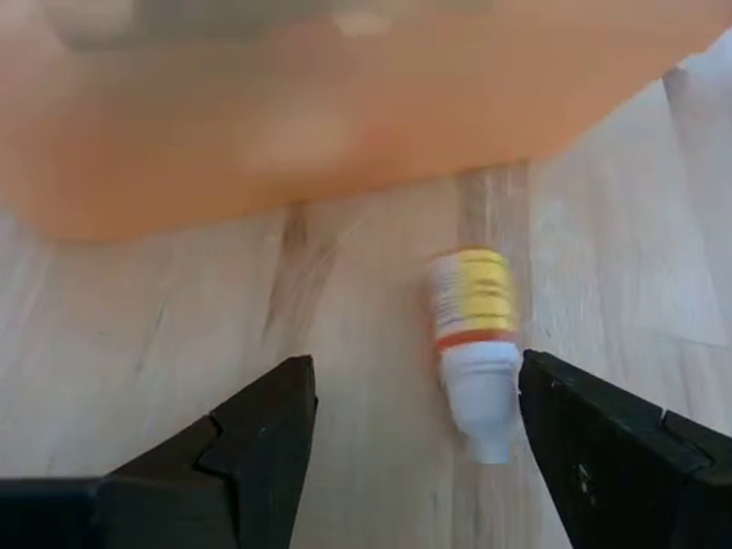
Query: Scanning the photo from top to bottom, do you reach the tiny food coloring bottle located at (475,330) before the white cap located at (488,420)?
Result: Yes
Query: If the image were rotated by four quarter turns, would the white cap located at (488,420) sit on the right or left?
Result: Right
Query: Which direction, right or left, would a camera pan that heads away from the white cap located at (488,420)?
Result: Left
